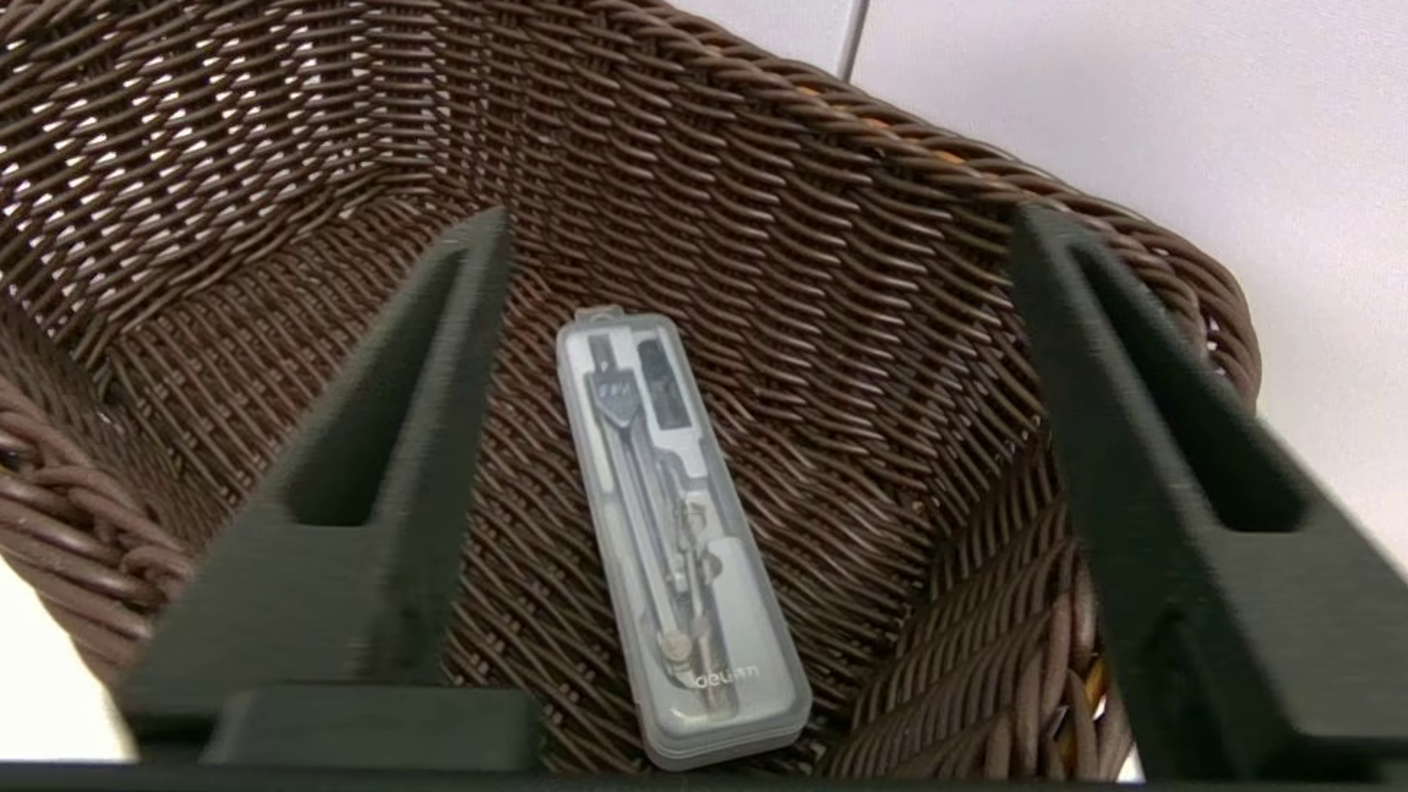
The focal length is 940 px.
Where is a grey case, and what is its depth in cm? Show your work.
Location: (678, 539)
Edge pixels: (599, 548), (744, 515)
Apparent size = √((744 - 599)² + (548 - 515)²) = 149 px
Real size ≈ 3.6 cm
Distance from the camera = focal length · real size / apparent size = 940 · 3.6 / 149 = 22.7 cm
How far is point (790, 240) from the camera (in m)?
0.258
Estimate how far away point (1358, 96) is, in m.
0.176
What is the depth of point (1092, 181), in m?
0.218
